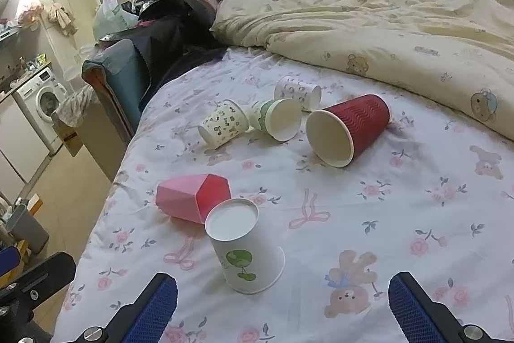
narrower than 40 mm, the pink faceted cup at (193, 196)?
No
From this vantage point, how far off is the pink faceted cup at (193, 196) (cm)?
Roughly 31.3 cm.
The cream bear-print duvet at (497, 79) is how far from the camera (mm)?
Roughly 335 mm from the viewpoint.
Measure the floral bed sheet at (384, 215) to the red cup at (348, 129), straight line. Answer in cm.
Roughly 11.7 cm.
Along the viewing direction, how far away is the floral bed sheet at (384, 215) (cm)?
Maybe 31.5 cm.
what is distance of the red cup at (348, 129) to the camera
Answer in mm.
That's 342 mm.
